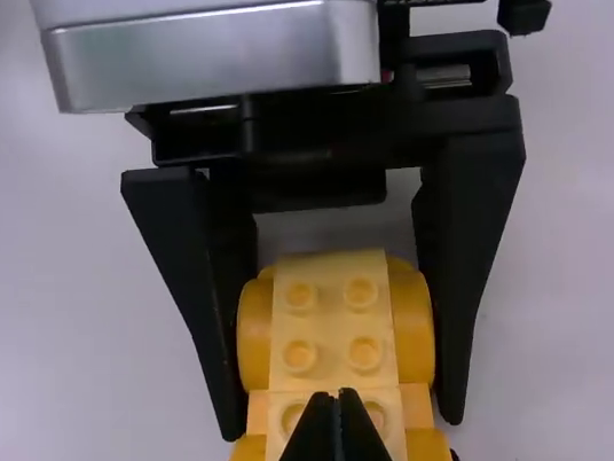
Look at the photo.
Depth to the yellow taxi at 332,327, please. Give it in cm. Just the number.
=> 11.2
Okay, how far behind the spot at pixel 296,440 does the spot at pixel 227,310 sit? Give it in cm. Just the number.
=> 5.1
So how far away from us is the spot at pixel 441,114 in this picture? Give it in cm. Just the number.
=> 10.3
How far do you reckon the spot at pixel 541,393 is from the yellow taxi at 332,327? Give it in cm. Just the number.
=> 7.4
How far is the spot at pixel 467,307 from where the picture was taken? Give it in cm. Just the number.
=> 11.2
